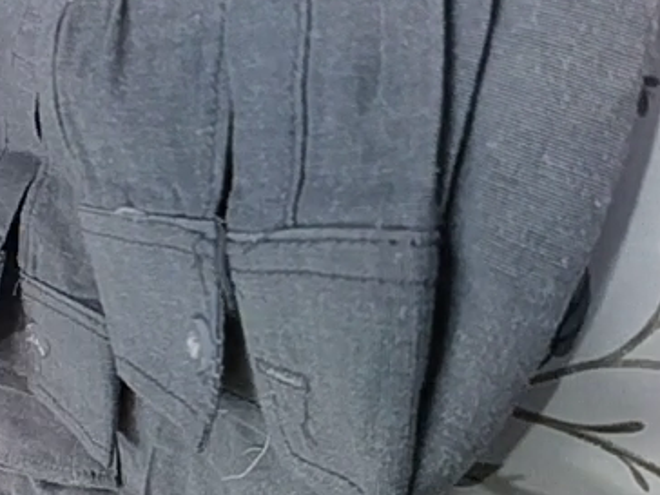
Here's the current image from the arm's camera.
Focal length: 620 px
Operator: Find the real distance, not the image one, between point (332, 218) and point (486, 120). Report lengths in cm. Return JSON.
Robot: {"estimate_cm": 3.2}
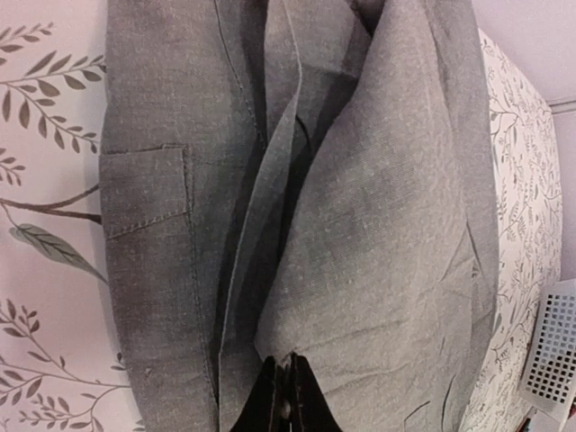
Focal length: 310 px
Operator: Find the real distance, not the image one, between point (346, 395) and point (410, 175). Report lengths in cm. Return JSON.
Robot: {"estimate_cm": 12.6}
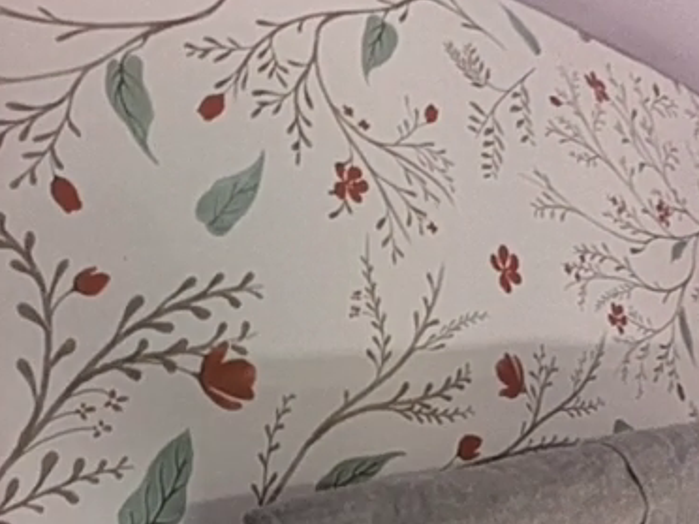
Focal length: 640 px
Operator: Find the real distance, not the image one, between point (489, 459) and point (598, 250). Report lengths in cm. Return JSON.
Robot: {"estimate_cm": 11.7}
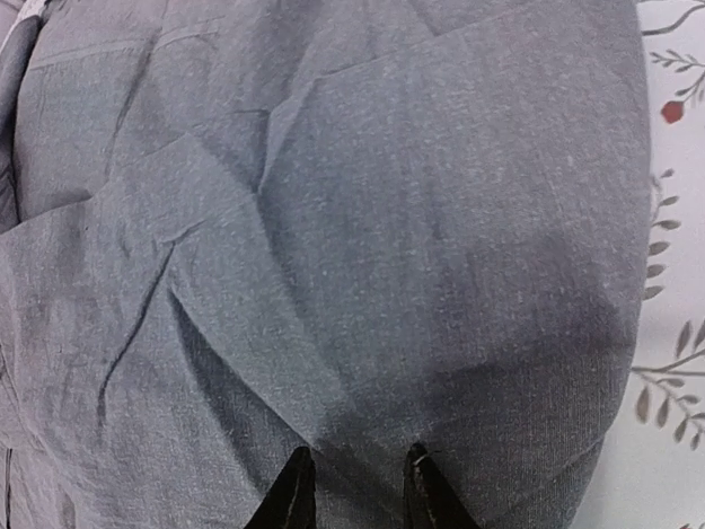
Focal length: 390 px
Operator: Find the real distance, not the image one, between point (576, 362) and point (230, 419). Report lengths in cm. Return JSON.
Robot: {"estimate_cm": 10.4}
